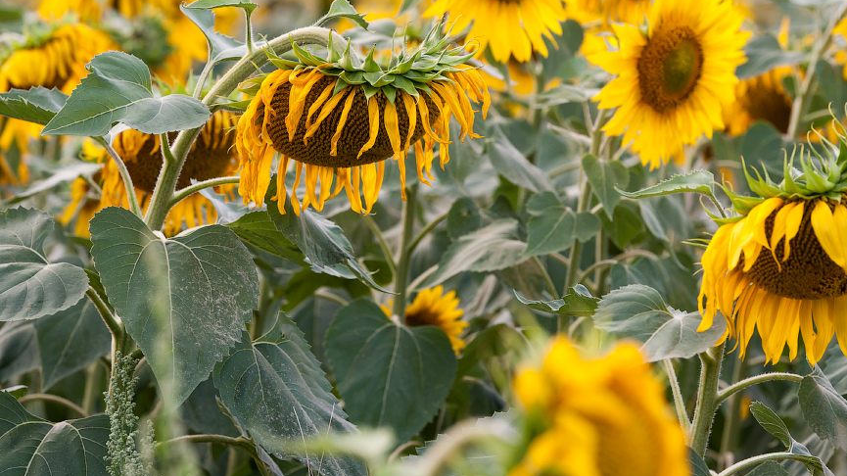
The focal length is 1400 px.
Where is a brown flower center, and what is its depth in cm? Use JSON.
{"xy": [815, 261], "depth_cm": 116.8}
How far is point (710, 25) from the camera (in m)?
1.531
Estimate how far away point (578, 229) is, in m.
1.486
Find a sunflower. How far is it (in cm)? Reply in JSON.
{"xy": [353, 119], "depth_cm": 117.4}
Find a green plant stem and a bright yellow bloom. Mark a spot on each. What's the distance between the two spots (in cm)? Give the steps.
Green plant stem: at (212, 98), depth ≈ 123.3 cm
Bright yellow bloom: at (823, 257), depth ≈ 116.6 cm
Difference in the image plane ≈ 54.0 cm
Depth difference = 123.3 − 116.6 = 6.7 cm
Distance = √(difference in the image plane² + depth difference²) = √(54.0² + 6.7²) = 54.4 cm
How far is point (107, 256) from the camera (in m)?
1.177
